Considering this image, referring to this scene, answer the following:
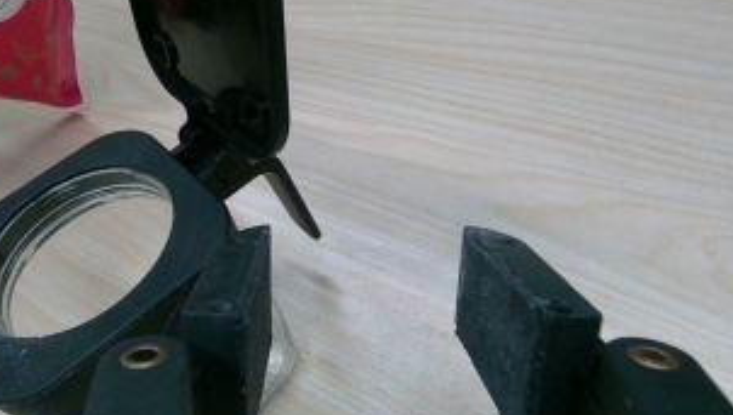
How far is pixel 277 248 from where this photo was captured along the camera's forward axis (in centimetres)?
22.9

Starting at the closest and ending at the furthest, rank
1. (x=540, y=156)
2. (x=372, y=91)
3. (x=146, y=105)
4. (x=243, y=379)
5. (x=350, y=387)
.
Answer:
(x=243, y=379), (x=350, y=387), (x=540, y=156), (x=372, y=91), (x=146, y=105)

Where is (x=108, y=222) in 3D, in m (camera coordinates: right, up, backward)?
(-0.130, -0.007, -0.256)

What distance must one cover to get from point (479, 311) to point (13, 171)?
0.307 metres

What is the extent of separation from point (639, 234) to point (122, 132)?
0.627 ft

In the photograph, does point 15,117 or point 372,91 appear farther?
point 15,117

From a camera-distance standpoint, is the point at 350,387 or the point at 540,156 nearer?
the point at 350,387

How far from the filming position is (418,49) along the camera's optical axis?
0.310 metres

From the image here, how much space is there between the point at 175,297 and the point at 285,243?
0.362 ft

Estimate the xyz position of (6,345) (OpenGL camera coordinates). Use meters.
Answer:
(-0.086, -0.033, -0.117)

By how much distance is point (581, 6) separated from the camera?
0.314 m

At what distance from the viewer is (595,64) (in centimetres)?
28.0

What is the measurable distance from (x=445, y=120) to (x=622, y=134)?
0.258 feet

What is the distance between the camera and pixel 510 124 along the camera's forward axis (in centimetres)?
25.9

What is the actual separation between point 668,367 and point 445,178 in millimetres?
178

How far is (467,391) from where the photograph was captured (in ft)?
0.585

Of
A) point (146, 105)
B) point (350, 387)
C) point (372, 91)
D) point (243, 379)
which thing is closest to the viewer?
point (243, 379)

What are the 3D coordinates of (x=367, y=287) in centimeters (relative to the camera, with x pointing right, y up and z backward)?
(0.0, -3.2, -21.0)

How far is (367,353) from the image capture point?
0.631 feet

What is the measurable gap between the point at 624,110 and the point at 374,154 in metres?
0.116

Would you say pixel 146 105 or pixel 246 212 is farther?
pixel 146 105

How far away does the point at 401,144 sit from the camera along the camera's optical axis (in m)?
0.261

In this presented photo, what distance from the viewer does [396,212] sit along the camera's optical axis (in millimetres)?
234
